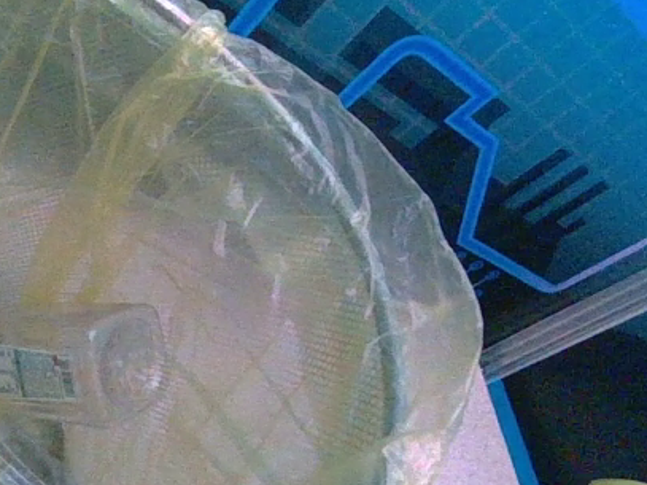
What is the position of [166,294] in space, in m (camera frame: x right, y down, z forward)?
(-0.084, 0.028, 0.324)

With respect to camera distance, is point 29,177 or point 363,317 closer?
point 363,317

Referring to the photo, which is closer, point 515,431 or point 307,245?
point 307,245

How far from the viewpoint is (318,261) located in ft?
0.897

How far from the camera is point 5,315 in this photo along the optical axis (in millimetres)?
369

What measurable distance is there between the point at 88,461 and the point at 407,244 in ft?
0.793

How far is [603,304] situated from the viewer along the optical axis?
87.9 cm

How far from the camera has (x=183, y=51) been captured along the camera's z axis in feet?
0.900

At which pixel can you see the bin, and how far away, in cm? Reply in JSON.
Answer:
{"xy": [390, 299], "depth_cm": 25.0}

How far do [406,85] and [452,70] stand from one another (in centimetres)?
3.9

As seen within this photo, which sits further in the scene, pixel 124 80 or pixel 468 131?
pixel 468 131

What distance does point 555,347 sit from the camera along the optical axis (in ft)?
3.023

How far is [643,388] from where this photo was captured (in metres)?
0.832

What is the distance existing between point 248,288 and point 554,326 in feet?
2.389

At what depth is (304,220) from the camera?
280 millimetres

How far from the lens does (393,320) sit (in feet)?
0.802

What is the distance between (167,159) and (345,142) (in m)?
0.088

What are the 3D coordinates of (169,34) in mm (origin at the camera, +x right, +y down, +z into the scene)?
(-68, -91, 271)
